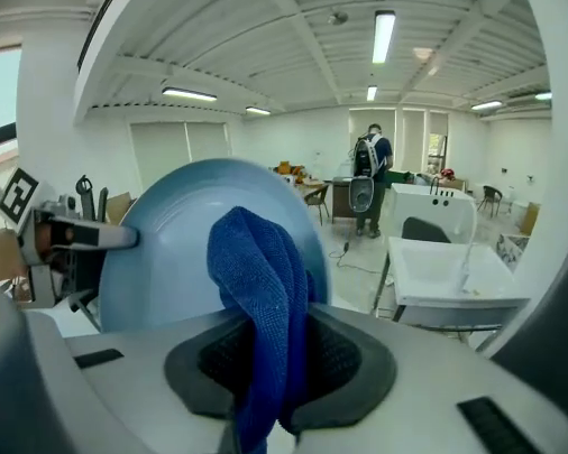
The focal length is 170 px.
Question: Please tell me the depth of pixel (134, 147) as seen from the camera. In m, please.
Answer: approx. 2.895 m

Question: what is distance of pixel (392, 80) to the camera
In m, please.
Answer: approx. 2.651 m

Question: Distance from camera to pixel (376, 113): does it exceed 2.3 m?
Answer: yes

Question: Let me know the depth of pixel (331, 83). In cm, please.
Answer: approx. 290.3 cm

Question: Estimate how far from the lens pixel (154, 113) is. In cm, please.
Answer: approx. 301.0 cm

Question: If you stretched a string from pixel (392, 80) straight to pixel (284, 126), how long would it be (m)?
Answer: approx. 3.394 m

